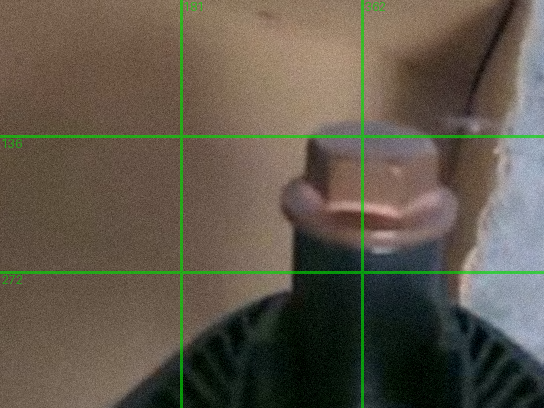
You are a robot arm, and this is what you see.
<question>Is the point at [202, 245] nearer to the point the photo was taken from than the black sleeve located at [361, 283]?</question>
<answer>No</answer>
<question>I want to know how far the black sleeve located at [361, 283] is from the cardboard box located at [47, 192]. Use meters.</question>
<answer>Straight line: 0.132m.</answer>
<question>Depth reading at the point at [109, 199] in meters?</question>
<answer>Approximately 0.226m.</answer>
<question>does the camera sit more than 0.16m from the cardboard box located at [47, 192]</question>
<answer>Yes</answer>
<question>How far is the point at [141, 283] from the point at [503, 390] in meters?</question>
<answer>The distance is about 0.124m.</answer>
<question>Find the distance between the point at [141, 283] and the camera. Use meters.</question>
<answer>0.218m from the camera.</answer>
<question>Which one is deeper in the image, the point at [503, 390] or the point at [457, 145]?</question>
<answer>The farther one is the point at [457, 145].</answer>
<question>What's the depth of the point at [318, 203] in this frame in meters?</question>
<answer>0.115m.</answer>
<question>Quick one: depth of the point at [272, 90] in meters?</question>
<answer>That's 0.236m.</answer>
